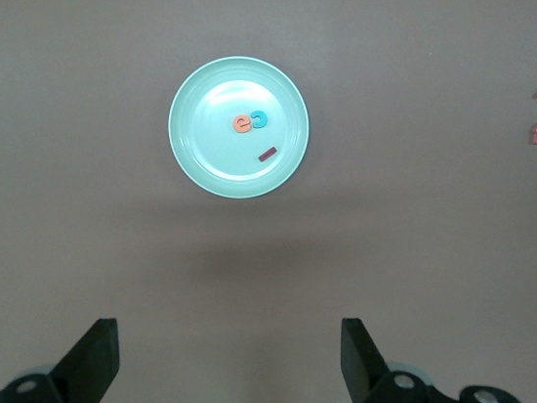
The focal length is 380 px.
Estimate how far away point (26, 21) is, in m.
0.53
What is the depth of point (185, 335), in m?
0.62
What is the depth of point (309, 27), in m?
0.53
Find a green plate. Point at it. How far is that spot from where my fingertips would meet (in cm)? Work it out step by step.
Where the fingertips would meet: pixel (231, 326), depth ≈ 16.4 cm
Green plate: pixel (207, 155), depth ≈ 55.9 cm
Forward = object depth - fingertip depth = 55.9 - 16.4 = 39.5 cm
Right of the fingertips ≈ -6.0 cm
Down from the fingertips ≈ -10.4 cm
Straight-line distance = √(forward² + right² + down²) = √(39.5² + (-6.0)² + (-10.4)²) = 41.3 cm
